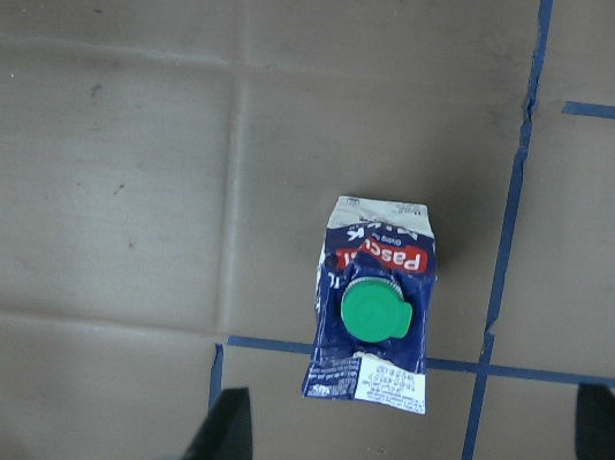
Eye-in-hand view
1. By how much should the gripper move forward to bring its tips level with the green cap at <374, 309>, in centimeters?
about 10.5cm
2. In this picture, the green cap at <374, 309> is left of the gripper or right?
left
